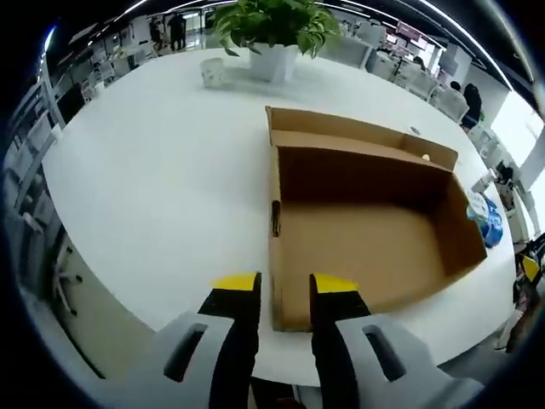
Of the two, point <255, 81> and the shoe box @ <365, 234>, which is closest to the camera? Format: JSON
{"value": "shoe box @ <365, 234>"}
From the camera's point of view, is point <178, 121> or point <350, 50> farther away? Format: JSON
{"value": "point <350, 50>"}
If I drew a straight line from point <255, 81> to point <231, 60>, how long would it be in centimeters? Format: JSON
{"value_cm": 34.8}
